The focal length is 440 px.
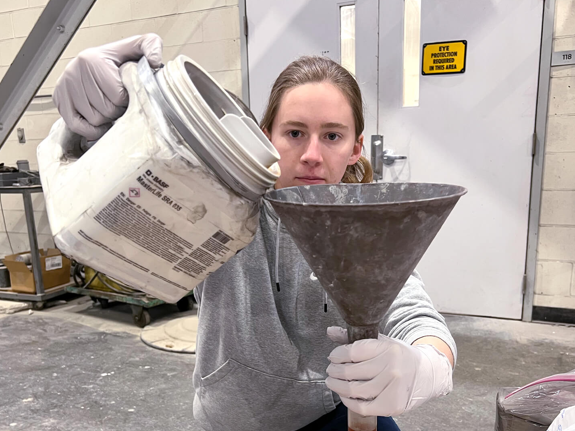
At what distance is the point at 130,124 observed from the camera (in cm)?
62

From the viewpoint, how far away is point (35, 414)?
1890 mm

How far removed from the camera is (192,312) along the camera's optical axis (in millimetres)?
2982

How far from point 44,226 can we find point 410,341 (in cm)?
380

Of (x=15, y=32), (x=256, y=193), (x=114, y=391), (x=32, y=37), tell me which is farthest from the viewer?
(x=15, y=32)

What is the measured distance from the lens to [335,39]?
8.94ft

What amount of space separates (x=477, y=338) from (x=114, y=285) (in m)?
2.26

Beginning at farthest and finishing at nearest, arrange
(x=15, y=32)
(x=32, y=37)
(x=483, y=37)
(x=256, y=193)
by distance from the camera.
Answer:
1. (x=15, y=32)
2. (x=32, y=37)
3. (x=483, y=37)
4. (x=256, y=193)

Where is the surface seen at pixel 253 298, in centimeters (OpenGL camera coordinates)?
(-8, -19, -102)

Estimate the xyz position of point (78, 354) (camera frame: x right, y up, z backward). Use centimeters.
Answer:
(-115, -77, -243)

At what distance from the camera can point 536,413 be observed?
965 millimetres

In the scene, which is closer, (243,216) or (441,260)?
(243,216)

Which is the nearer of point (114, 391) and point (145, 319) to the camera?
point (114, 391)

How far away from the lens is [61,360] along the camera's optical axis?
2371 mm

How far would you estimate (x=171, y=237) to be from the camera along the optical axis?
625 millimetres

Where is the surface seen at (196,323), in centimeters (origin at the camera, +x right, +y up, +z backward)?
(-58, -69, -282)

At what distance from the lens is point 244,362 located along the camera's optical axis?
3.28 feet

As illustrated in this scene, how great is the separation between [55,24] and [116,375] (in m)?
2.32

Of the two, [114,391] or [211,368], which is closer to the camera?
[211,368]

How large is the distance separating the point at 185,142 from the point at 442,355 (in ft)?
2.04

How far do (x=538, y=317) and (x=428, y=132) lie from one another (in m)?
1.30

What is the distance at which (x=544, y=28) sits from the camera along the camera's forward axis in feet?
7.75

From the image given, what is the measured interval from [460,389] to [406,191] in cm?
162
